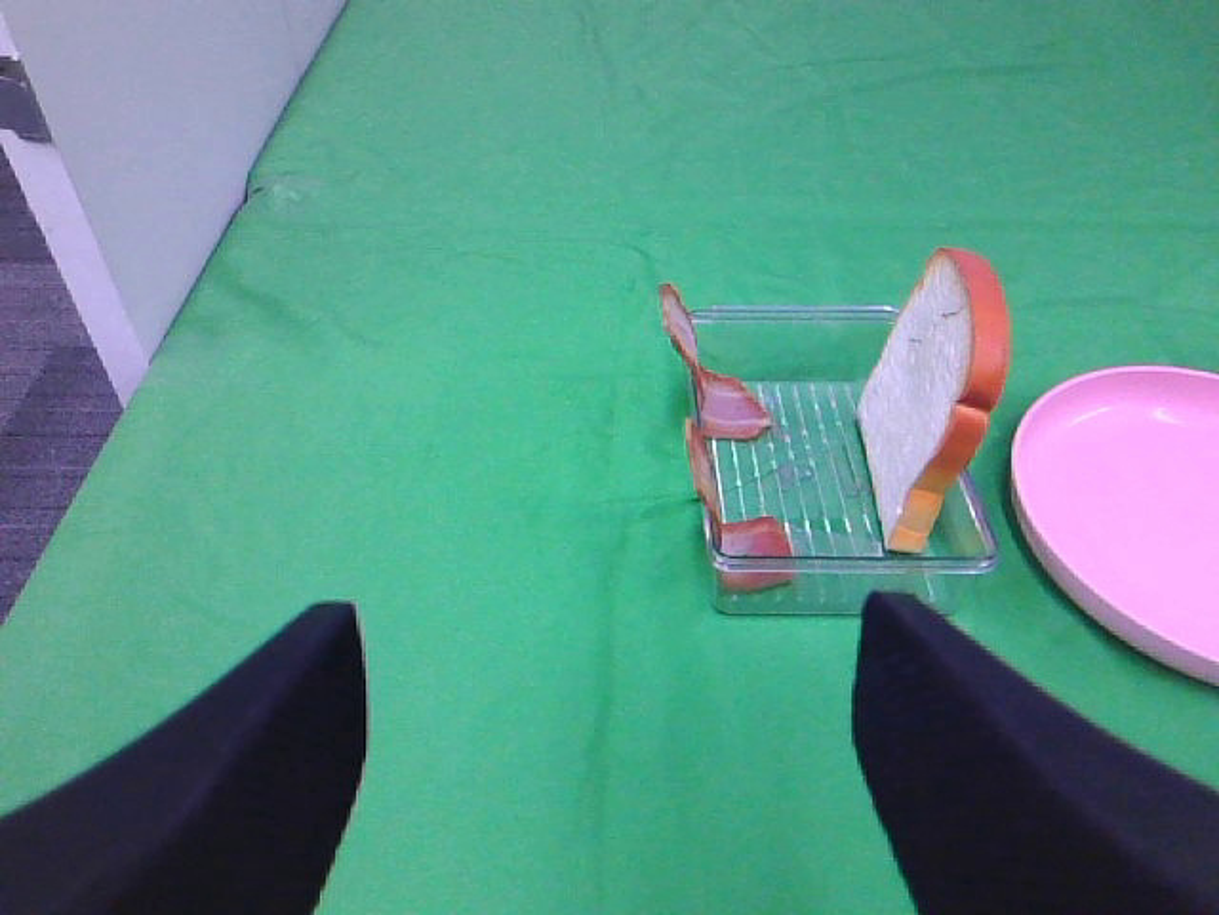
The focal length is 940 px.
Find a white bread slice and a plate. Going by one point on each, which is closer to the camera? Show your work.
White bread slice: at (934, 389), depth ≈ 45.6 cm
Plate: at (1115, 452), depth ≈ 53.8 cm
Comparison: 45.6 < 53.8
Closer to the camera: white bread slice
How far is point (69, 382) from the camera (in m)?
1.46
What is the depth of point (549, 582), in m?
0.48
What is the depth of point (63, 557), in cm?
48.1
